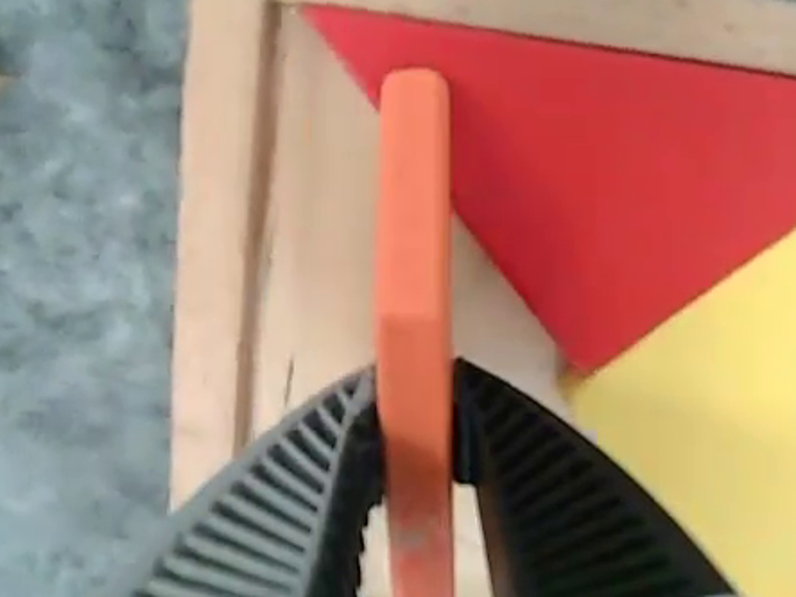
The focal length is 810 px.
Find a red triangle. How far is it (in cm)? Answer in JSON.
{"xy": [628, 160], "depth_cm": 12.1}
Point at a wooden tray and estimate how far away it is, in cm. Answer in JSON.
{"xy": [216, 216], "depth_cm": 11.8}
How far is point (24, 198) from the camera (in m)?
0.12
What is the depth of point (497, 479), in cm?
9.9
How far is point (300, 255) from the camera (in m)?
0.13
